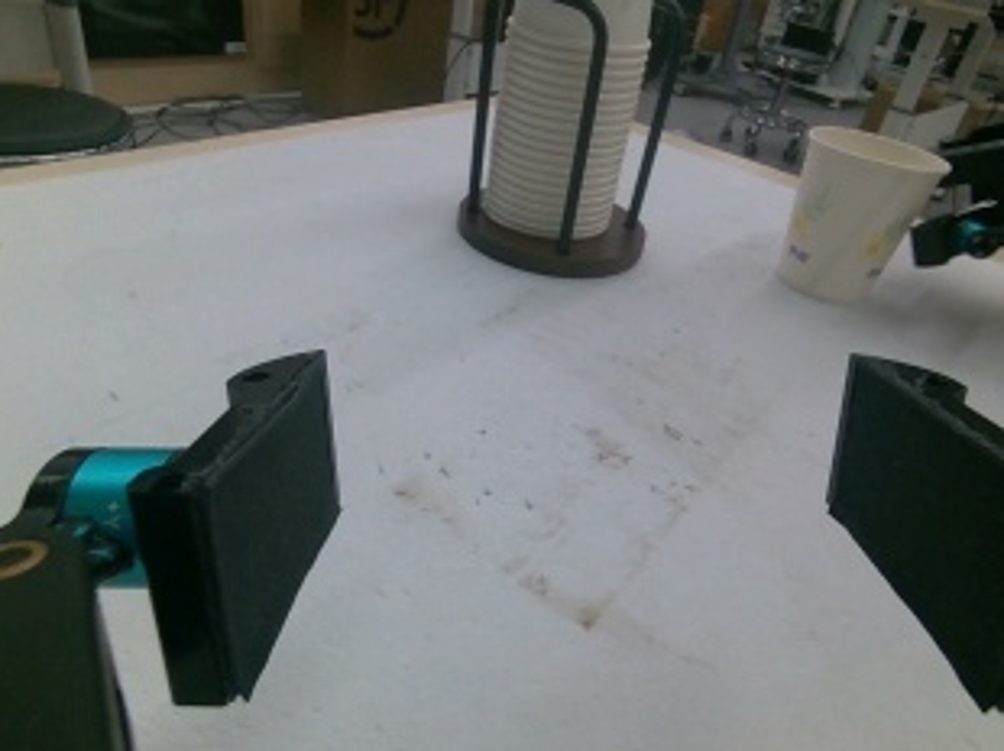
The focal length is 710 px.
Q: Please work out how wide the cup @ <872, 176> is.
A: approximately 58 mm
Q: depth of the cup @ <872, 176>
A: approximately 352 mm
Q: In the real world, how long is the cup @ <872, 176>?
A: approximately 95 mm
